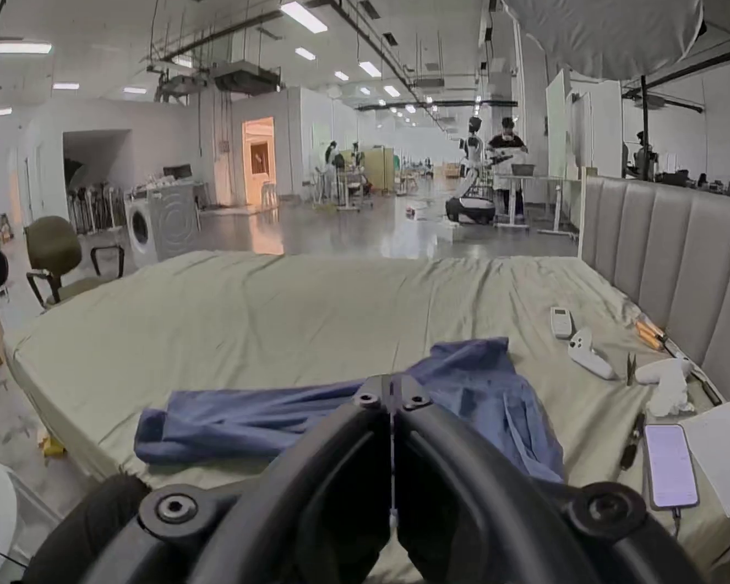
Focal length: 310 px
[request] If I drew a straight line from pixel x=160, y=394 to pixel x=154, y=207, how long would it be (m)? Just the number.
[reply] 2.575
[request] If I drew a straight line from pixel x=486, y=349 to pixel x=409, y=262, how long would it be (m)? Just the number.
[reply] 0.673
[request] If I drew a straight line from pixel x=261, y=412 to pixel x=643, y=267, how long would it be (m)? Just the number.
[reply] 0.952
[request] From where this photo was taken, how far away is pixel x=486, y=349 (m)? Just the number.
[reply] 0.572
[request] Which is nearest the camera out of pixel x=409, y=262 and pixel x=154, y=207?
[reply] pixel x=409, y=262
[request] Looking at this photo, would you say pixel x=586, y=154 is nearer to the camera than pixel x=643, y=267? Answer yes or no.
[reply] No
